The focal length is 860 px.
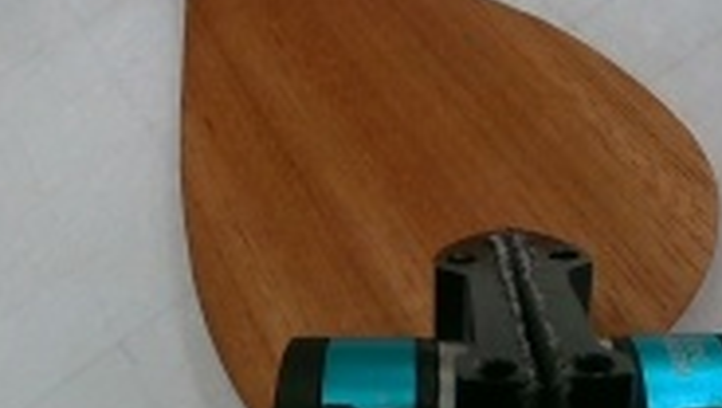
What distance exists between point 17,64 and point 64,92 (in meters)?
0.018

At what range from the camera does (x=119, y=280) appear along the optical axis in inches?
5.88

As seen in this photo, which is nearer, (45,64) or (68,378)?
(68,378)

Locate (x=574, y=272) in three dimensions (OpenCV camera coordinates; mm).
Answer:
(23, 7, 89)

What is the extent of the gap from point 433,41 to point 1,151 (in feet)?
0.294

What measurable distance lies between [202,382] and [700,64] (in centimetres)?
9.6

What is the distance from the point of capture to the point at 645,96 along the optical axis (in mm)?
136

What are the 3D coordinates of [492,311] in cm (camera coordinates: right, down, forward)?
(1.3, 1.1, 8.3)

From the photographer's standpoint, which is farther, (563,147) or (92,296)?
(92,296)

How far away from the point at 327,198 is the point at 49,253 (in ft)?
0.178

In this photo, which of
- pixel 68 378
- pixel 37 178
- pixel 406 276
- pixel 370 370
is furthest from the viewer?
pixel 37 178

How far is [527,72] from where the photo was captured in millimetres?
140

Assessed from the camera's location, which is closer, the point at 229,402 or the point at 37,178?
the point at 229,402

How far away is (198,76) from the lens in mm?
169

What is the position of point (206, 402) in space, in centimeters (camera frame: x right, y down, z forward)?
(-2.4, 3.1, 13.1)

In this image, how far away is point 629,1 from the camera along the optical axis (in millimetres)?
152

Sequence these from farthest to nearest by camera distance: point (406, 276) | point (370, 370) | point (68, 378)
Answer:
point (68, 378)
point (406, 276)
point (370, 370)

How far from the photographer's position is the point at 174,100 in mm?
171

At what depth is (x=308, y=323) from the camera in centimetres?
12.0

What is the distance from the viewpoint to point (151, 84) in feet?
0.577

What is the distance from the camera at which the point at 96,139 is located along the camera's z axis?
0.171m

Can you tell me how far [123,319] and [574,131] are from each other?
0.080 metres
